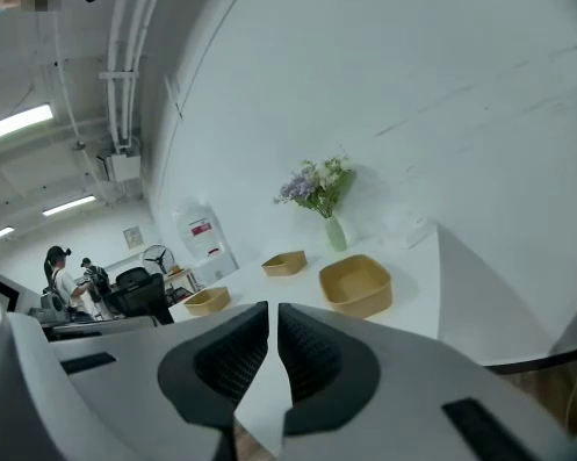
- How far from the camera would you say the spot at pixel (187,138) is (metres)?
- Roughly 1.279m from the viewpoint.
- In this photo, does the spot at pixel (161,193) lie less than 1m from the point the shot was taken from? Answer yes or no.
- no
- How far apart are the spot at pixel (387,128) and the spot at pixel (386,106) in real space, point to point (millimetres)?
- The distance is about 67mm.
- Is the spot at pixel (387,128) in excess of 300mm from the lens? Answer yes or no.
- yes
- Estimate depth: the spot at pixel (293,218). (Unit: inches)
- I'd estimate 32.7in.
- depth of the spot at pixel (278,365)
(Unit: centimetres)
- The depth is 23.9cm.
